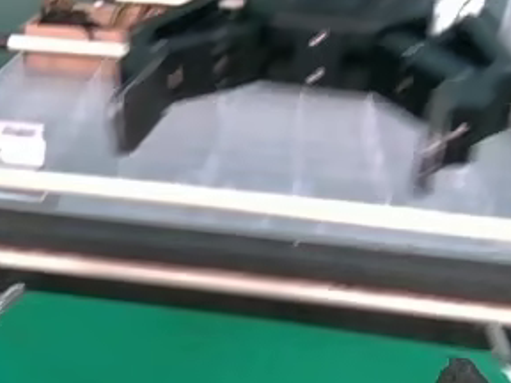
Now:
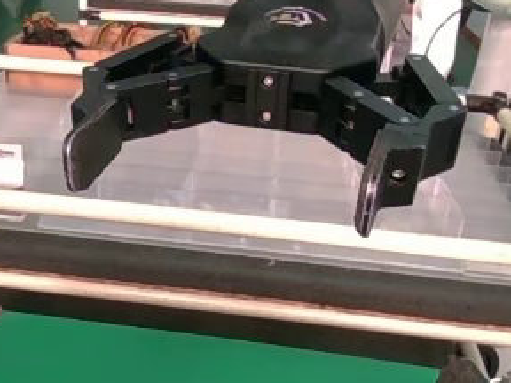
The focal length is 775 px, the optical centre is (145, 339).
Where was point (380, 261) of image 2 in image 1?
[407, 241]
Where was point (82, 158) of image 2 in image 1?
[129, 119]
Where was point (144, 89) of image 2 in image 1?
[190, 49]
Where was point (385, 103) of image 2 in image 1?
[438, 62]
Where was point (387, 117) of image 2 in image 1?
[441, 76]
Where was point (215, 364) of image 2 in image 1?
[240, 345]
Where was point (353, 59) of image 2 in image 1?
[406, 15]
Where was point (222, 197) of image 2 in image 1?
[244, 178]
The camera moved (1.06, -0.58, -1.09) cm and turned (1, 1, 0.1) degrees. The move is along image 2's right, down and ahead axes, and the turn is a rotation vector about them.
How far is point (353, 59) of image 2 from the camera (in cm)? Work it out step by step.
In image 1: (406, 15)
Lens distortion: small
Without the rotation = (406, 15) rotated by (-1, -1, -0.1) degrees = (389, 32)
Disparity in x = 389 - 353 = 36 px
Pixels from centre = 389 - 145 = 244 px
Depth = (focal length · move right - pixels from centre · move ahead) / disparity = (775 · 1.06 - 244 · (-1.09)) / 36 = (821.5 - (-265.96)) / 36 = 1087.46 / 36 = 30.2 cm
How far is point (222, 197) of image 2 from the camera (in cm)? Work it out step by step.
In image 1: (244, 178)
Lens distortion: small
Without the rotation = (244, 178) rotated by (-1, -1, -0.1) degrees = (230, 192)
Disparity in x = 230 - 222 = 8 px, too small to triangulate
Depth by eye ≈ 119.4 cm
